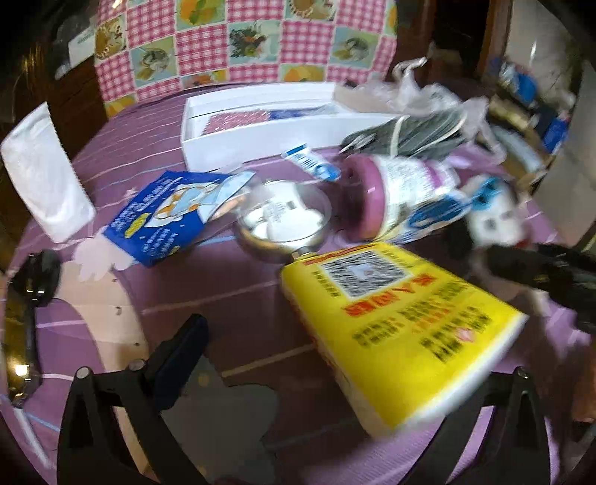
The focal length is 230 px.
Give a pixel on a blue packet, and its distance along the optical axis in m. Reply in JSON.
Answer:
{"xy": [163, 220], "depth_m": 0.134}

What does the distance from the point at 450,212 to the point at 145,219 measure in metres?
0.21

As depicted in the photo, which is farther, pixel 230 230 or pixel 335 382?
pixel 230 230

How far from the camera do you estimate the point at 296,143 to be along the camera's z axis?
0.710ft

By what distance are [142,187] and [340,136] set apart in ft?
0.72

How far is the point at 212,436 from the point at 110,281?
0.13 metres

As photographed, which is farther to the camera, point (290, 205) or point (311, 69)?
point (311, 69)

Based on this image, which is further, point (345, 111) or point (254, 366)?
point (345, 111)

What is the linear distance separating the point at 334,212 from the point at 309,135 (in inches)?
3.89

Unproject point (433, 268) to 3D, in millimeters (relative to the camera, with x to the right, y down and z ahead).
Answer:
(62, 8, 96)

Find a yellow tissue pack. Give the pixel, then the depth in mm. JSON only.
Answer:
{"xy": [405, 328], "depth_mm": 65}

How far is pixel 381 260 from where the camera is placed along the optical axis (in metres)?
0.11

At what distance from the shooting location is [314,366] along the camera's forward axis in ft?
0.35

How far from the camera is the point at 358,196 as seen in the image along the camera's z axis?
0.432ft

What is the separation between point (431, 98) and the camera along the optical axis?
0.28m

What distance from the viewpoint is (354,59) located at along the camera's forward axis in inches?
16.99

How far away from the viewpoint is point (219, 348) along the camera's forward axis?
0.11 meters

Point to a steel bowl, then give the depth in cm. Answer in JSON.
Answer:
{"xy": [282, 223], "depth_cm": 13.8}

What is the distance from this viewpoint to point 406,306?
0.07 metres

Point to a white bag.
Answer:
(44, 175)

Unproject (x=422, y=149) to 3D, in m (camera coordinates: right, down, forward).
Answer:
(0.094, -0.080, 0.149)
